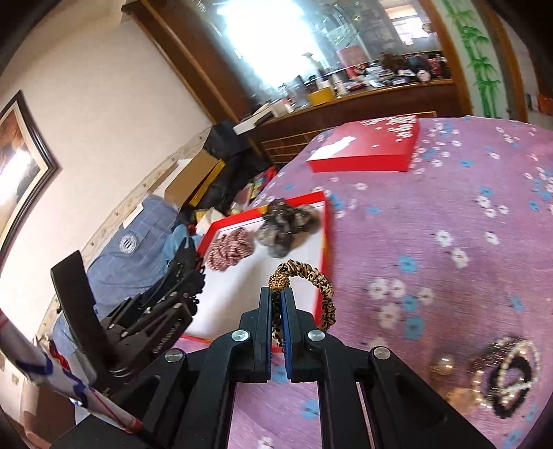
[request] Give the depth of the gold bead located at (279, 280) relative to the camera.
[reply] 13.4 cm
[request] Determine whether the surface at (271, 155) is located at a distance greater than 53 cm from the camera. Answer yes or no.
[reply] yes
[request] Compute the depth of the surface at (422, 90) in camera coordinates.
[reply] 43.2 cm
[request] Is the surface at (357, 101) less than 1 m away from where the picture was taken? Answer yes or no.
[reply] yes
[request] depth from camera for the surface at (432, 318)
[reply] 15.3 cm
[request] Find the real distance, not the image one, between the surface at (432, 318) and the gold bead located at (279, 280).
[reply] 16.2 cm
